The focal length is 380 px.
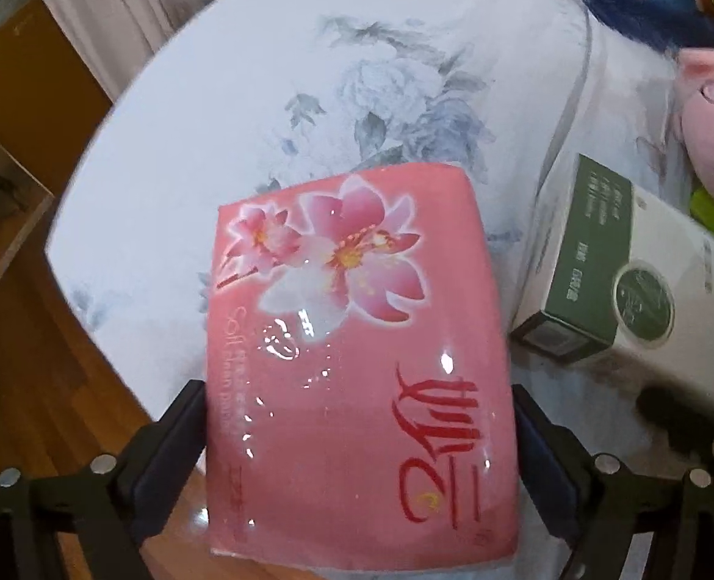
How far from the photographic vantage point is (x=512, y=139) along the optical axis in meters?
0.17

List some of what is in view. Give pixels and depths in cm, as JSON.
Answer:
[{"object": "pink tissue pack", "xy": [355, 358], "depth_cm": 9.2}, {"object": "round table", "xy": [294, 71], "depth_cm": 20.8}]

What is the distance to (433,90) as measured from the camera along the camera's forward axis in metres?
0.19

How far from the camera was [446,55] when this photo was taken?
20.2 centimetres

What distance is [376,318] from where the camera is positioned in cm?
9.5

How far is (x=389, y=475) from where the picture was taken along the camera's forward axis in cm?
8.1

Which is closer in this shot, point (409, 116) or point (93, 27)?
point (409, 116)

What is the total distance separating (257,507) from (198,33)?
340mm

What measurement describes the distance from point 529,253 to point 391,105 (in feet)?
0.35

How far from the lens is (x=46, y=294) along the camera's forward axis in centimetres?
97.0

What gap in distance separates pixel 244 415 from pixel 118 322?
0.11 m

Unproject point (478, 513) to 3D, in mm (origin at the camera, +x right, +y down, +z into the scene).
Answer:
(29, 52, 74)

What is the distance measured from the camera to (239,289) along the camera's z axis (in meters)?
0.11

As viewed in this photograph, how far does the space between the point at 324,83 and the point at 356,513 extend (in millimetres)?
214

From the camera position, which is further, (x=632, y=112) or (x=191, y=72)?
(x=191, y=72)

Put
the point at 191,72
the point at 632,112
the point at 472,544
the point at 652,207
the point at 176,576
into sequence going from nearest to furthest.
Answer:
the point at 472,544
the point at 652,207
the point at 632,112
the point at 191,72
the point at 176,576

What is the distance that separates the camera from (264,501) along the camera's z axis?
3.29 inches

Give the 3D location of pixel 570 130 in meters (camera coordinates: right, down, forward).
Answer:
(0.120, -0.089, 0.173)
